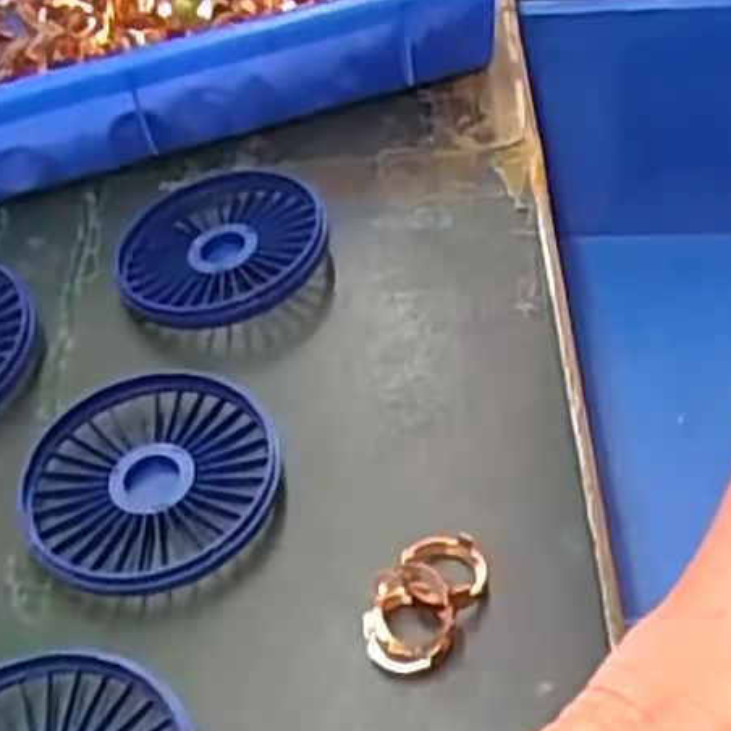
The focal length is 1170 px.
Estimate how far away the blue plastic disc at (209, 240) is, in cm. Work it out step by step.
Edges: (117, 249), (328, 249)
Actual span ≈ 8.7 cm
Span in pixels = 328 - 117 = 211 px
Depth = focal length * actual span / span in pixels = 1170 * 8.7 / 211 = 48.2 cm
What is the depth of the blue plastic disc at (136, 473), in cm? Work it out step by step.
Edges: (19, 487), (281, 487)
Actual span ≈ 9.1 cm
Span in pixels = 281 - 19 = 262 px
Depth = focal length * actual span / span in pixels = 1170 * 9.1 / 262 = 40.6 cm
